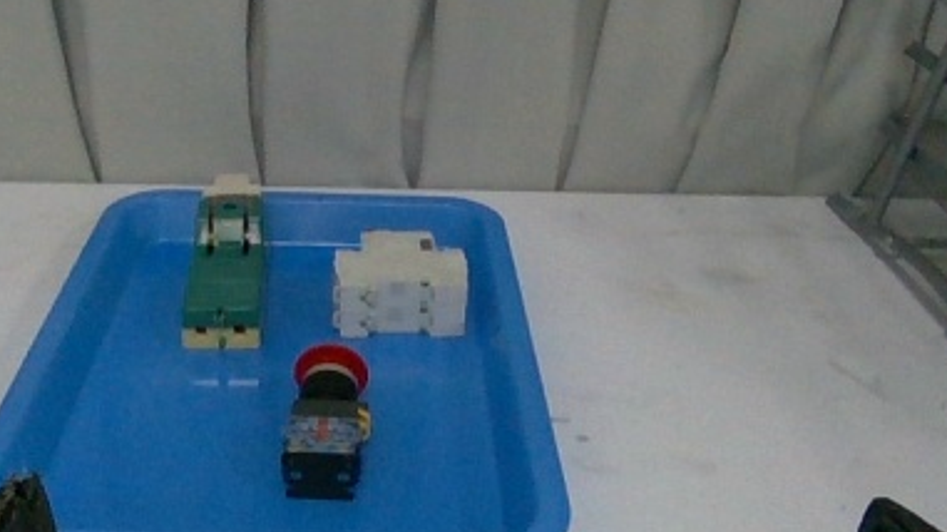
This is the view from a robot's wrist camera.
**Question:** How far must the arm move sideways so the gripper is aligned with the blue tray at x=152, y=438, in centimeters? Use a full sentence.
**Answer:** I need to move sideways to line up with the blue tray at x=152, y=438, and the move is 10.8 centimeters left.

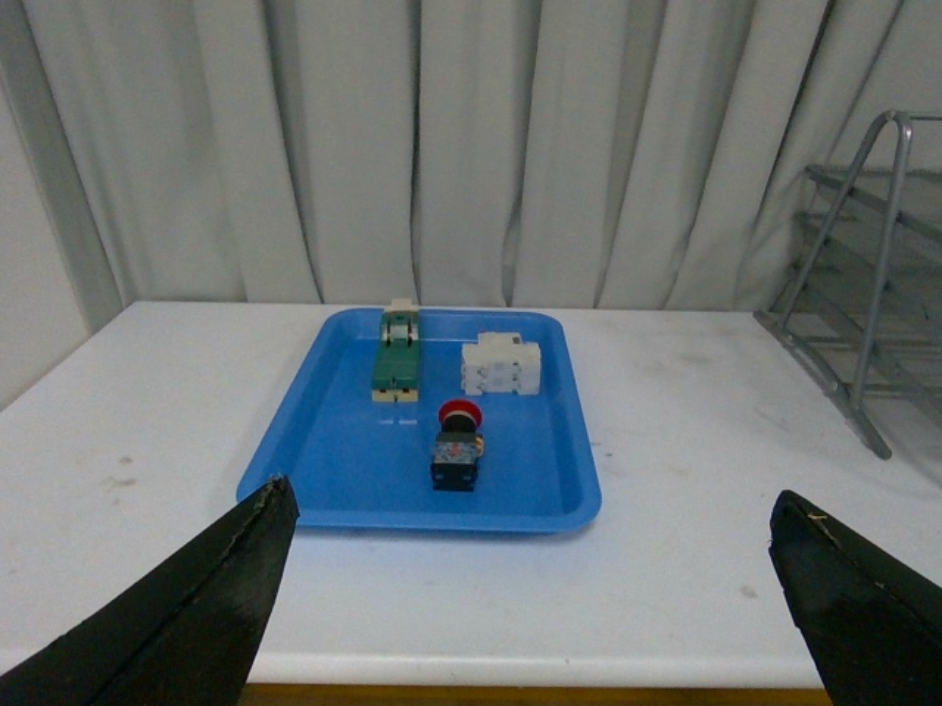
**Question:** How far must the arm move sideways so the gripper is aligned with the blue tray at x=355, y=455, in centimeters? Use a full sentence.
**Answer:** I need to move sideways to line up with the blue tray at x=355, y=455, and the move is 10.7 centimeters left.

